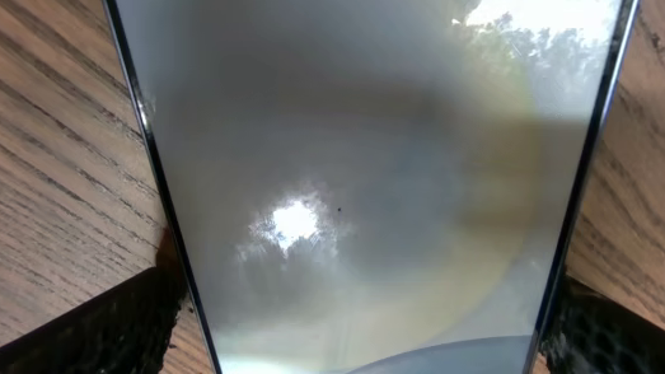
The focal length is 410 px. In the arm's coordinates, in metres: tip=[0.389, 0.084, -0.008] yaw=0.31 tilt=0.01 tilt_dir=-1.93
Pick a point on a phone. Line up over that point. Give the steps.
Phone: pixel (373, 56)
Where the gripper would land: (357, 291)
Offset right in the picture: about 0.002 m
Offset up in the picture: about 0.057 m
Picture right, in the arm's axes = (cos(yaw), sin(yaw)) = (cos(0.31), sin(0.31)) = (0.952, 0.305)
Picture up, in the arm's axes = (-sin(yaw), cos(yaw)) = (-0.305, 0.952)
Move = offset right * picture right + offset up * picture up = 0.002 * (0.952, 0.305) + 0.057 * (-0.305, 0.952) = (-0.015, 0.055) m
Target = tip + move = (0.389, 0.084) + (-0.015, 0.055) = (0.374, 0.139) m
Length of the move = sqrt((-0.015)^2 + 0.055^2) = 0.057 m
Lined up before moving (within 0.02 m)? 0.057 >= 0.02, so no
